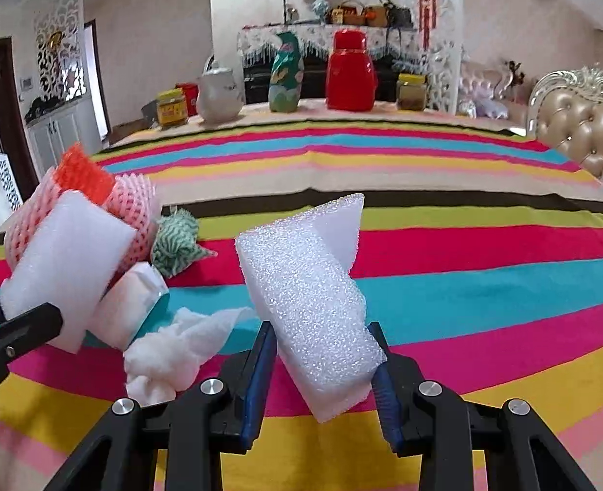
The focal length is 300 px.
Q1. Which object lies further away from the lens, the red flask at x=348, y=72 or point x=97, y=108?
A1. Point x=97, y=108

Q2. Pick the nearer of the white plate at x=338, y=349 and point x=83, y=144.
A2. No white plate visible

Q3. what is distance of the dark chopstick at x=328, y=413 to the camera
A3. Not in view

